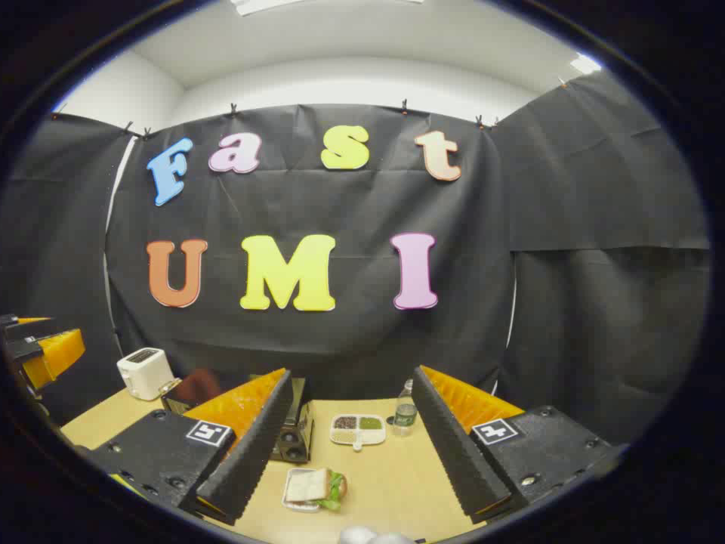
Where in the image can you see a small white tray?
[294,501]

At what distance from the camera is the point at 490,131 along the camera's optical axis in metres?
0.900

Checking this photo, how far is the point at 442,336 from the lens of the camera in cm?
82.5

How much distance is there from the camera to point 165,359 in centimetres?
62.1

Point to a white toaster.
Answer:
(144, 372)

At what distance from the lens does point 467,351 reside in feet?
2.686

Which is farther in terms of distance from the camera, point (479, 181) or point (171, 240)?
point (479, 181)

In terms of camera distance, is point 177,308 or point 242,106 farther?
point 242,106

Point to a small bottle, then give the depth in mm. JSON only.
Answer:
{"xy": [405, 412], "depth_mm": 510}

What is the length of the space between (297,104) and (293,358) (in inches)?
49.58

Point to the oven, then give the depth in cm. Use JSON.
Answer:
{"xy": [295, 427], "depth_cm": 37.3}

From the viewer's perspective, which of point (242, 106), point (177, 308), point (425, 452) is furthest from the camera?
point (242, 106)

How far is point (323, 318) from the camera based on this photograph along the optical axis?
32.39 inches

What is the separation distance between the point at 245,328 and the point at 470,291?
848mm

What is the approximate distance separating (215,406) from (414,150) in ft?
3.509

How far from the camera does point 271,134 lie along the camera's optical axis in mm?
848

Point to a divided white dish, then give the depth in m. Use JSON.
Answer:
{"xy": [357, 429], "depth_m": 0.550}

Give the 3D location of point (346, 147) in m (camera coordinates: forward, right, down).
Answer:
(0.870, -0.057, -0.574)

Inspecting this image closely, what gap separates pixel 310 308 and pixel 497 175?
100.7cm

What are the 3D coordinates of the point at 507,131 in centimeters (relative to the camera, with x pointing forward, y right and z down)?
(77.9, 67.9, -73.2)

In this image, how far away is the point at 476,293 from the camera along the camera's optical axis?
837mm

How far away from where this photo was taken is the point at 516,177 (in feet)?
2.589
